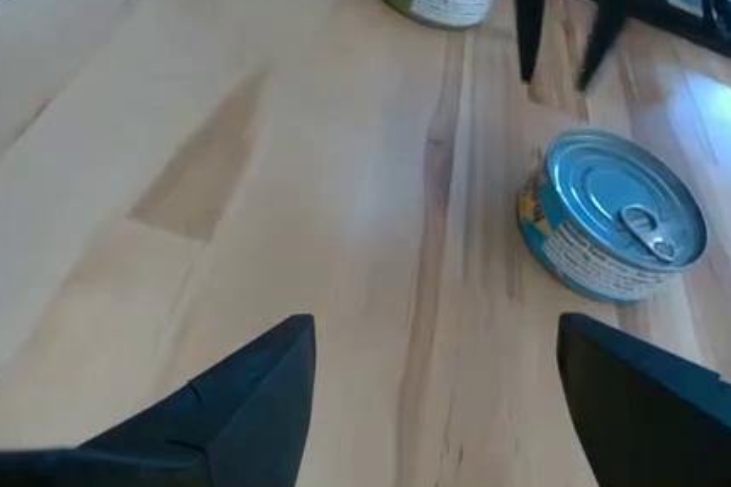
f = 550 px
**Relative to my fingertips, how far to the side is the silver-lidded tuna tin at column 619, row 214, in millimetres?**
Right by 92 mm

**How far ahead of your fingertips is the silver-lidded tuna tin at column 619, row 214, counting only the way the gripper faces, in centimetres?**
14.0 cm

